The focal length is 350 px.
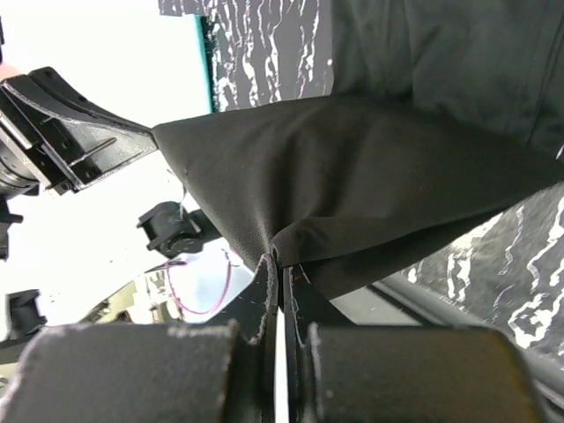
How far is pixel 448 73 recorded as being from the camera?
0.271 metres

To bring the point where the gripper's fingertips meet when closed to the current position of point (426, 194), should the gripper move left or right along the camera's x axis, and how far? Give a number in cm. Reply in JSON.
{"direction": "right", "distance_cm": 8.8}

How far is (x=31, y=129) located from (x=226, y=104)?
12.41 inches

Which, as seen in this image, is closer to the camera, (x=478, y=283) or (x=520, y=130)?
(x=520, y=130)

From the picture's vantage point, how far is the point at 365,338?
33 millimetres

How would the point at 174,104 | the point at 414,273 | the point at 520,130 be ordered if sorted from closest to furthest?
the point at 520,130 → the point at 414,273 → the point at 174,104

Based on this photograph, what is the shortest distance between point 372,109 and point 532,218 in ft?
0.491

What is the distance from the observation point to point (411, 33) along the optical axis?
0.937ft

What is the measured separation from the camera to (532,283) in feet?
0.861

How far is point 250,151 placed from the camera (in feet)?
0.775

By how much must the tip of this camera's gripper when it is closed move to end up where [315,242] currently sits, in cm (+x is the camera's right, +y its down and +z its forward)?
(1.6, -0.7, 0.8)

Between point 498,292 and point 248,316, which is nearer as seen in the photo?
point 248,316

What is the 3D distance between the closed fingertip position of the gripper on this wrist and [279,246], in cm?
1.0

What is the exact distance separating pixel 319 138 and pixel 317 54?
17.0 centimetres

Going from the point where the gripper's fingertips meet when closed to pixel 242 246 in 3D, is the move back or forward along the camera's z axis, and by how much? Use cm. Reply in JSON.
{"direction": "forward", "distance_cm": 2.3}

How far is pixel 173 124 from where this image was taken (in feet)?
0.932

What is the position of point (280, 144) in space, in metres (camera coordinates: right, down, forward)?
(-0.003, -0.050, 0.242)

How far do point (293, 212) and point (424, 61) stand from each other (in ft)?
0.634

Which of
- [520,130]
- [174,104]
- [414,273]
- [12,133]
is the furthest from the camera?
[174,104]

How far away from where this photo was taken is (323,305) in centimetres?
8.9

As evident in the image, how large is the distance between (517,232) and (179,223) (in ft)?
1.485

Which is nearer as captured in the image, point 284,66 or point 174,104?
point 284,66

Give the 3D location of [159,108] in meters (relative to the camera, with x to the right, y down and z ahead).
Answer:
(-0.285, -0.240, 0.773)

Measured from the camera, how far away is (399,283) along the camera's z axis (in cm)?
36.9

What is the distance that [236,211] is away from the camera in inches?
7.46

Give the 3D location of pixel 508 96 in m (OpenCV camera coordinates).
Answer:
(0.158, -0.085, 0.243)

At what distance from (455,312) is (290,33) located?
0.347 m
